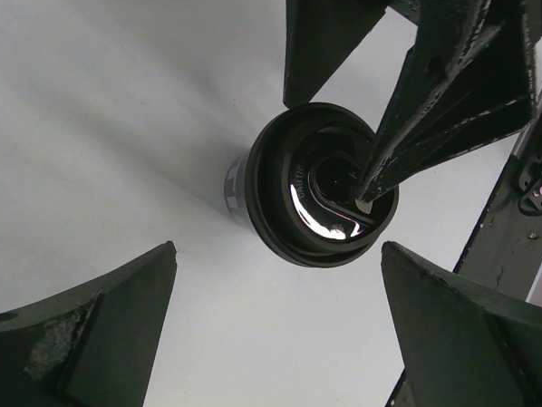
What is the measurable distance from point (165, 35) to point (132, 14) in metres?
0.024

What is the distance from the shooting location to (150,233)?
0.820 feet

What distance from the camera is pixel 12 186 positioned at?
0.218m

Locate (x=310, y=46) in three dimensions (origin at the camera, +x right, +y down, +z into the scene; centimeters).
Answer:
(2.1, -8.2, 18.5)

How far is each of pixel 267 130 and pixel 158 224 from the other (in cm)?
12.0

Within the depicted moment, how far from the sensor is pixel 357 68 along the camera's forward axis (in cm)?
31.8

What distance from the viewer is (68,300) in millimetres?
88

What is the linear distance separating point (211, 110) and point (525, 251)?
15.84 inches

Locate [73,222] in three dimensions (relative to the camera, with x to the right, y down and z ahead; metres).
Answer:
(-0.127, 0.012, 0.231)

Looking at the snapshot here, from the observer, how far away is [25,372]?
63mm

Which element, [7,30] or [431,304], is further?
[7,30]

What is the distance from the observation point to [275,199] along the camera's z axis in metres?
0.171

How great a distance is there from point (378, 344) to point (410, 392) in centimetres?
6.9

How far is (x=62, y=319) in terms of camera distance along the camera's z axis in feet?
0.244

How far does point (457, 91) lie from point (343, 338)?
24.9cm

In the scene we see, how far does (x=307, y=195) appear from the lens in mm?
171

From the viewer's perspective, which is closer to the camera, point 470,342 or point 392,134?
point 470,342

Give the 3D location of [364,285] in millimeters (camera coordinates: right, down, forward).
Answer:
(87, 76, 324)

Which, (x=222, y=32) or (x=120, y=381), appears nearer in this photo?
(x=120, y=381)

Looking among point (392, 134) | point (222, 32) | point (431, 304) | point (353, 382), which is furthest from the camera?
point (353, 382)

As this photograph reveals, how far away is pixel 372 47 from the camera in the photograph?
324 millimetres

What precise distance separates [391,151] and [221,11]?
0.642 feet

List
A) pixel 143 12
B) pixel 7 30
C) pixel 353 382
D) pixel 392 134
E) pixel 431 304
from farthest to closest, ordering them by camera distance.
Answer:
pixel 353 382, pixel 143 12, pixel 7 30, pixel 392 134, pixel 431 304
